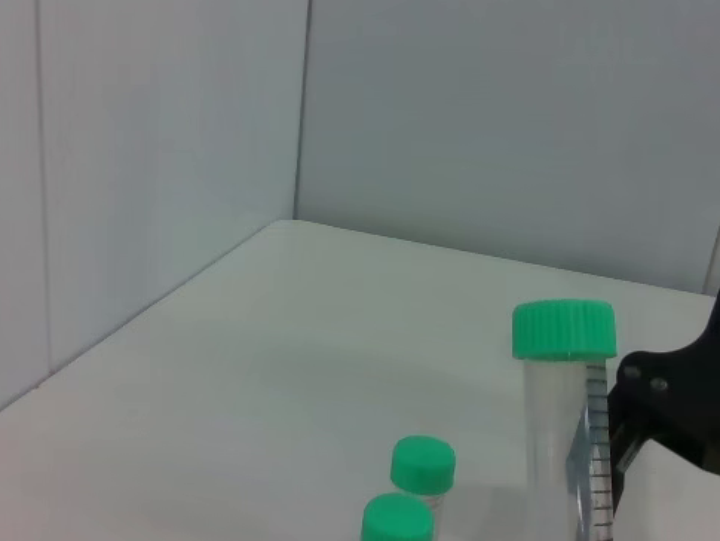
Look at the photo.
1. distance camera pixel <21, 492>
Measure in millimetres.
440
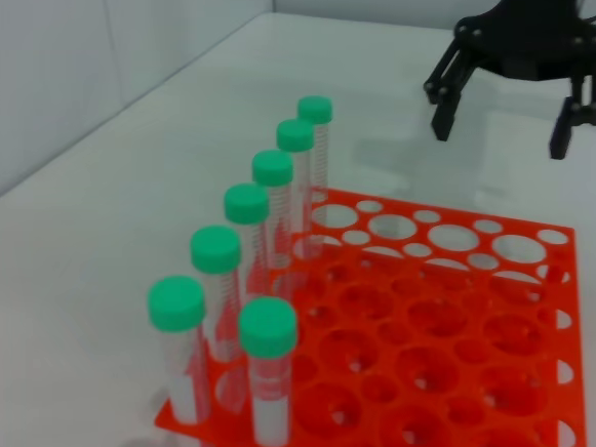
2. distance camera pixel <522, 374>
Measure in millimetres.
286
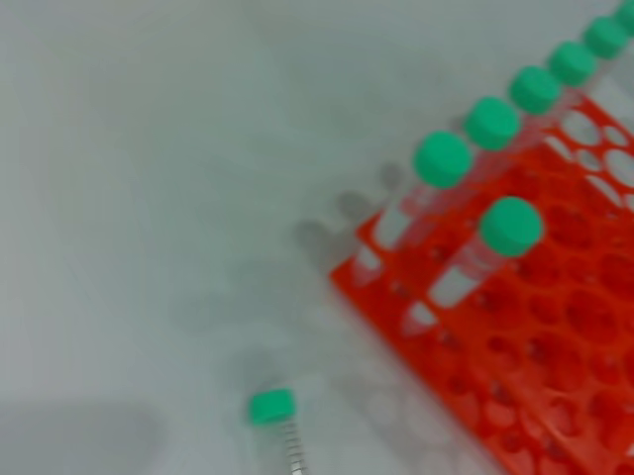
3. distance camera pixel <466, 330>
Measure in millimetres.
273
